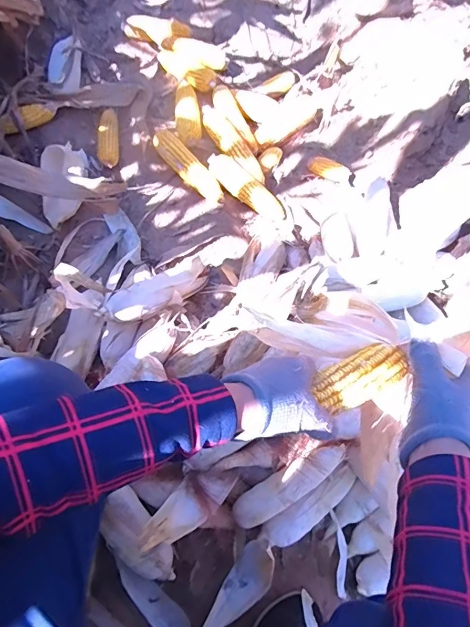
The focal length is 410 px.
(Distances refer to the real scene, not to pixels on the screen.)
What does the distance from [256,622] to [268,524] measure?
14.2cm

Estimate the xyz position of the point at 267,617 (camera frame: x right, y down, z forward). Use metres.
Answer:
(0.050, 0.464, 0.608)

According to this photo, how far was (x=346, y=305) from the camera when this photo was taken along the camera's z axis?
0.566m

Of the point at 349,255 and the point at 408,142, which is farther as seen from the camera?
the point at 408,142

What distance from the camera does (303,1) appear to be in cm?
114.4

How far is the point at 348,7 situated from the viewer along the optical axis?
107.0 cm

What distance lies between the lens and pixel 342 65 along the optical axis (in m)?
1.014

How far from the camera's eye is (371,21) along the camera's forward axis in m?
1.027

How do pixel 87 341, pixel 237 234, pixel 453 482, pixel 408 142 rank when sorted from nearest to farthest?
pixel 453 482, pixel 87 341, pixel 237 234, pixel 408 142

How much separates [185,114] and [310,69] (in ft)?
1.318

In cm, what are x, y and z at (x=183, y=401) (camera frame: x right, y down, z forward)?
(-3.7, 6.3, 28.8)

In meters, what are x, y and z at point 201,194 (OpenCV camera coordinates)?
(-0.070, -0.249, 0.851)

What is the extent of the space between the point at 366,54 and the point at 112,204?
732 millimetres

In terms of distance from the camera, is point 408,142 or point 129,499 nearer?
point 129,499

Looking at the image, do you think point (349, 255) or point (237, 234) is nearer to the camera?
point (349, 255)

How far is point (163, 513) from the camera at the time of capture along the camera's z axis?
1.814ft

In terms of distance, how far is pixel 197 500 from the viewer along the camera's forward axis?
1.919 feet

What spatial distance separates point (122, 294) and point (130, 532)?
364 millimetres

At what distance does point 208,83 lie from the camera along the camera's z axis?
0.941 metres

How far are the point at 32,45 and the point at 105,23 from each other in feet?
0.674

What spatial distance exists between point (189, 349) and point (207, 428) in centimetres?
37.4

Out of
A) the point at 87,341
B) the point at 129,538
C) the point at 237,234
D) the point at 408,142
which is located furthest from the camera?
the point at 408,142

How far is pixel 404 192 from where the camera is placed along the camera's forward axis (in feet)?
2.959
